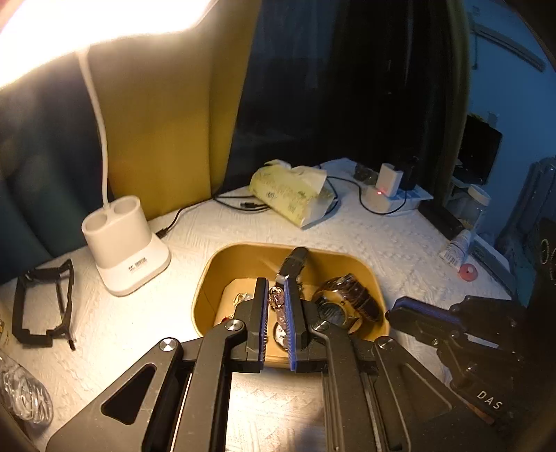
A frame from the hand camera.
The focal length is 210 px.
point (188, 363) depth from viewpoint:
62 millimetres
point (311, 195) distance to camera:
314 millimetres
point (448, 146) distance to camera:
645 millimetres
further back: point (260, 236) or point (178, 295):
point (260, 236)
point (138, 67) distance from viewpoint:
162 millimetres
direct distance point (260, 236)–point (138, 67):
293 millimetres
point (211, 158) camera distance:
336 millimetres
